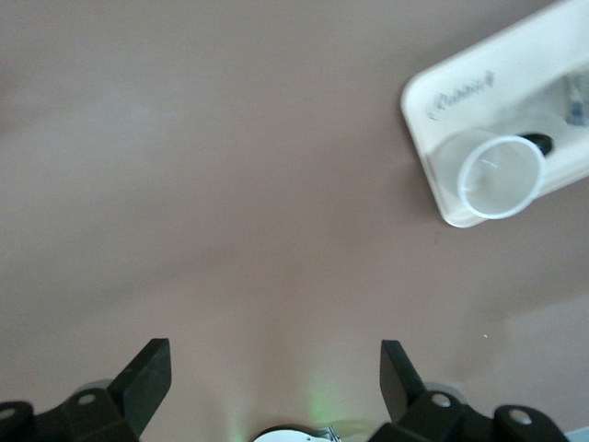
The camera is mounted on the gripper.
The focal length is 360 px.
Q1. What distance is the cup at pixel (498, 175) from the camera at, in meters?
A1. 0.470

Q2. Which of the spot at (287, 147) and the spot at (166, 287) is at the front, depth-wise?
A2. spot at (287, 147)

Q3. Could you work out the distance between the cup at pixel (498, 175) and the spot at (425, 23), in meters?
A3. 0.214

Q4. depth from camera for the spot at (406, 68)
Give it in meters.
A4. 0.429

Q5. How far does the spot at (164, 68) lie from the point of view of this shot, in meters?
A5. 0.422

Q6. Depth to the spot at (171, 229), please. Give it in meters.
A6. 0.502

